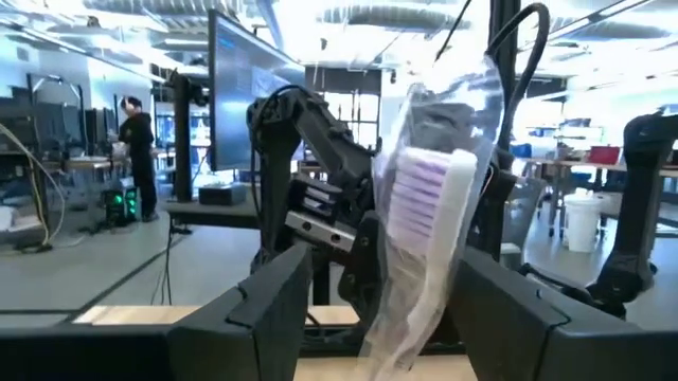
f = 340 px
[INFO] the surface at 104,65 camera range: 15.9 feet
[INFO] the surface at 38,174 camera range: 12.2 feet
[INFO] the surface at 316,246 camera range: 0.8 feet
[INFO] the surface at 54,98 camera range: 14.1 feet
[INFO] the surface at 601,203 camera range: 11.5 feet
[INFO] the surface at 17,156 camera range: 12.0 feet
